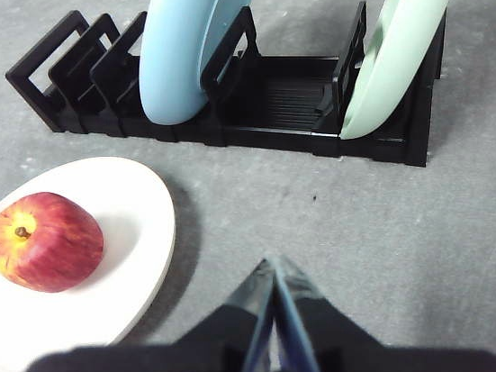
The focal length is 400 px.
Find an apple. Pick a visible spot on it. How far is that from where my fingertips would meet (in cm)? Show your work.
Where the fingertips would meet: pixel (275, 267), depth ≈ 13.4 cm
Apple: pixel (43, 240), depth ≈ 27.0 cm
Ahead = object depth - fingertip depth = 27.0 - 13.4 = 13.6 cm
Right of the fingertips ≈ -15.3 cm
Down from the fingertips ≈ 0.9 cm
Total distance = √(ahead² + right² + down²) = √(13.6² + (-15.3)² + 0.9²) = 20.5 cm
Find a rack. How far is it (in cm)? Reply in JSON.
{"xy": [277, 100], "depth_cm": 40.3}
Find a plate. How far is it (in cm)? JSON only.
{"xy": [134, 245], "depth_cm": 33.2}
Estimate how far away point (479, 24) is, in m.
0.407
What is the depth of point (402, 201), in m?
0.304
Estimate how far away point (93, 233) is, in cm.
30.4
